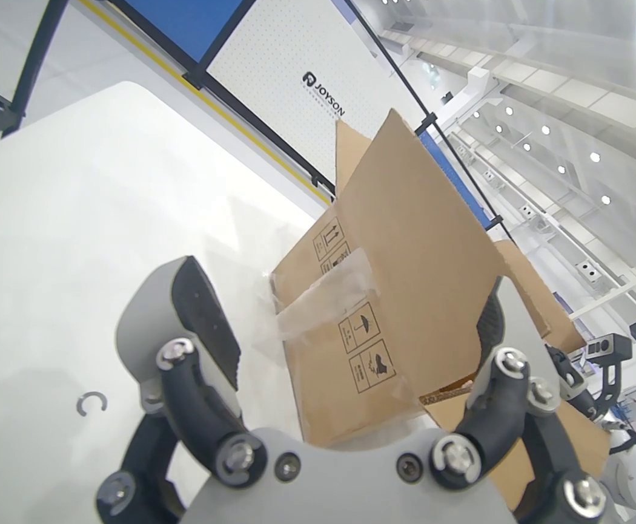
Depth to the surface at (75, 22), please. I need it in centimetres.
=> 151.3 centimetres
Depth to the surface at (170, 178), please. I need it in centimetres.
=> 41.0 centimetres
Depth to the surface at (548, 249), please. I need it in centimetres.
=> 655.0 centimetres
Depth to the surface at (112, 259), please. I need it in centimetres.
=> 28.6 centimetres
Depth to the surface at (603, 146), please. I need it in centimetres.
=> 523.1 centimetres
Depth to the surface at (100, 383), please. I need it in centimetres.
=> 22.2 centimetres
